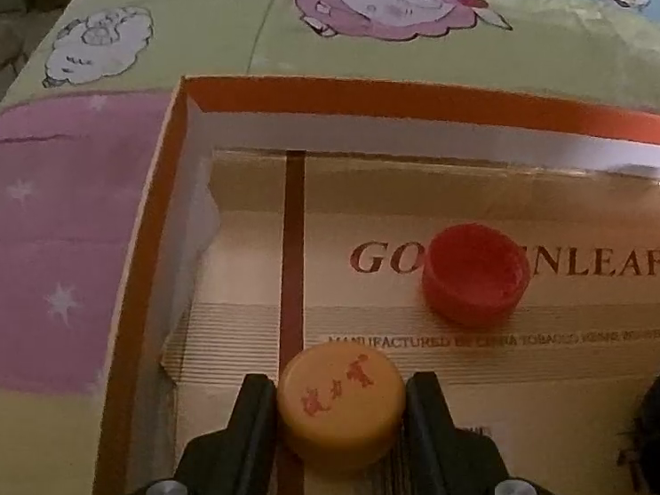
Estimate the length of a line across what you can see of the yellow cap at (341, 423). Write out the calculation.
True size ≈ 3.1 cm
Endpoints: (341, 339), (341, 476)
Size in the image = 476 - 339 = 137 px
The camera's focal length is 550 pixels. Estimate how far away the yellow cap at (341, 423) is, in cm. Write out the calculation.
Distance = focal length · true size / size in the image = 550 · 3.1 / 137 = 12.4 cm
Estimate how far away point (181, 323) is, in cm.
14.0
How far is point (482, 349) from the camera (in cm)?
14.4
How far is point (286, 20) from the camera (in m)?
0.247
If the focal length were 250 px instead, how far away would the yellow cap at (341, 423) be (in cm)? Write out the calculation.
Distance = focal length · true size / size in the image = 250 · 3.1 / 137 = 5.7 cm
